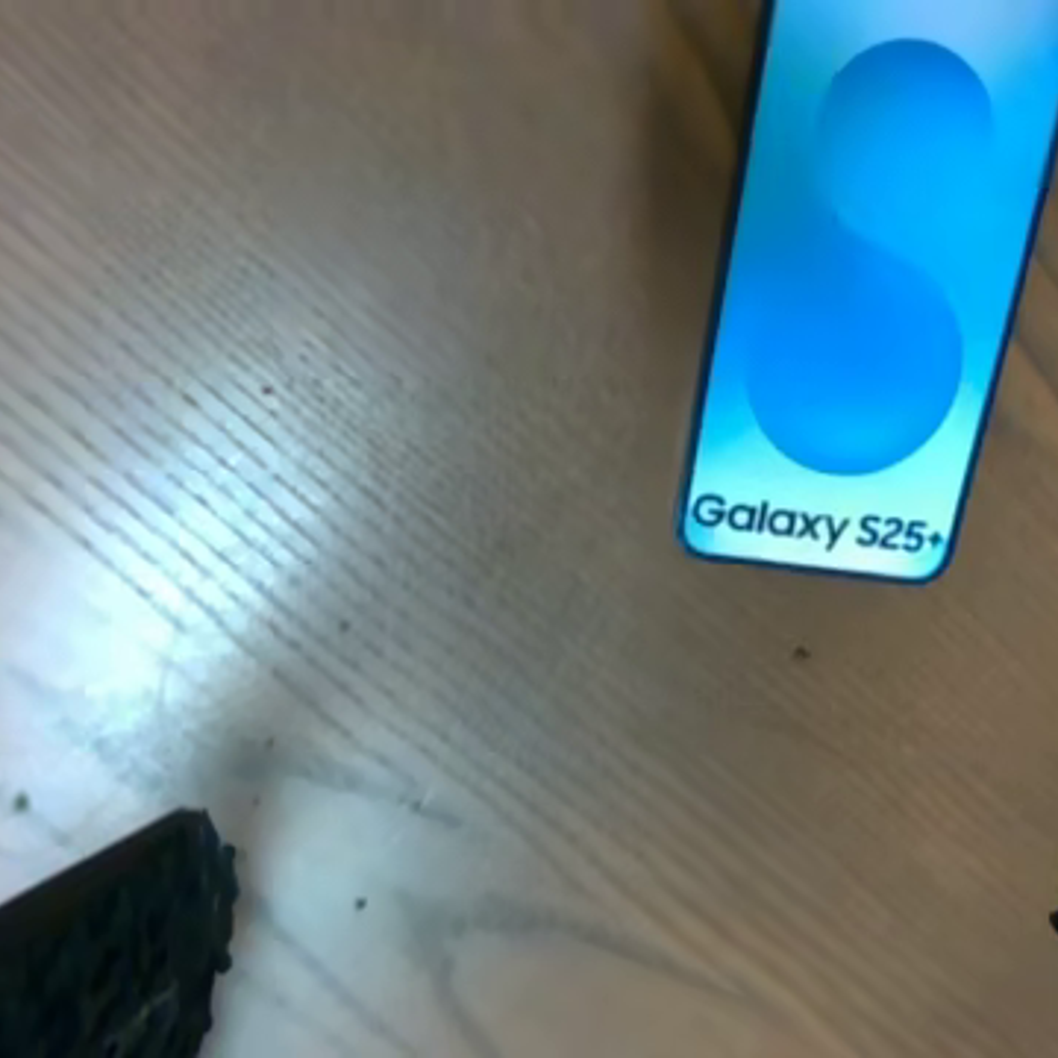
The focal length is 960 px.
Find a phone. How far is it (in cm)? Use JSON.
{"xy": [906, 107], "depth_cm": 21.8}
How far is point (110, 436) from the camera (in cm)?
23.0
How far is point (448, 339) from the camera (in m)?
0.232
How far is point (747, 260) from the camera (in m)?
0.225
